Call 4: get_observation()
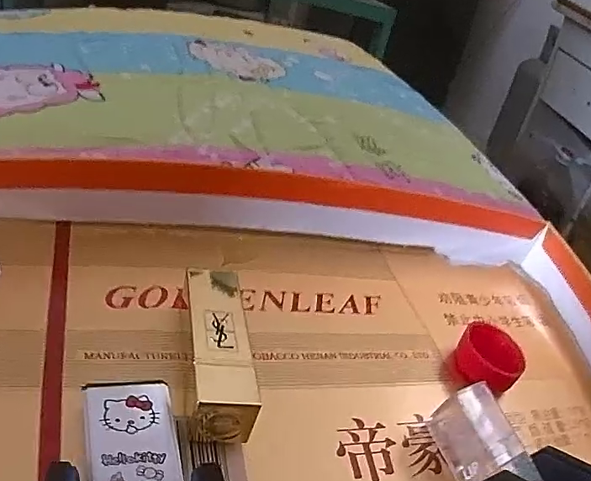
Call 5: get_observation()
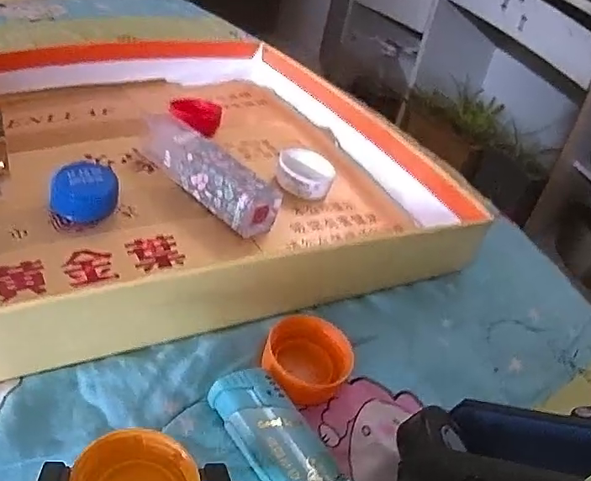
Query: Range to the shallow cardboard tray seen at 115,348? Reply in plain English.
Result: The range from the camera to the shallow cardboard tray seen at 115,348 is 15.7 centimetres.
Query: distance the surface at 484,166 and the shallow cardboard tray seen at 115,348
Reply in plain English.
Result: In the real scene, the surface at 484,166 and the shallow cardboard tray seen at 115,348 are separated by 135.7 centimetres, point to point.
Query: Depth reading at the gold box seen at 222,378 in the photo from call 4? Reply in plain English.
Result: The range from the camera to the gold box seen at 222,378 in the photo from call 4 is 13.8 centimetres.
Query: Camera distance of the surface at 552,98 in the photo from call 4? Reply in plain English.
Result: The surface at 552,98 in the photo from call 4 lies at roughly 138.4 centimetres from the camera.
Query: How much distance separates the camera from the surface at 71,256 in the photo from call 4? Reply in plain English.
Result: The distance between the lens and the surface at 71,256 in the photo from call 4 is 18.7 centimetres.
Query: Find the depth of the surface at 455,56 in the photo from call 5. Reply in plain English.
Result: In camera coordinates, the surface at 455,56 in the photo from call 5 has a depth of 147.4 centimetres.
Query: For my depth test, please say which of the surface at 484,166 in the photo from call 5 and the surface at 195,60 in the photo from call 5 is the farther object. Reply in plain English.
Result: Comparing how far the surface at 484,166 in the photo from call 5 and the surface at 195,60 in the photo from call 5 are from the camera, the farther is the surface at 484,166 in the photo from call 5.
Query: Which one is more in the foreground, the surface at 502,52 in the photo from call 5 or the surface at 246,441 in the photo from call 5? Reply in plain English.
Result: Depth-wise, of the surface at 502,52 in the photo from call 5 and the surface at 246,441 in the photo from call 5, the nearer is the surface at 246,441 in the photo from call 5.
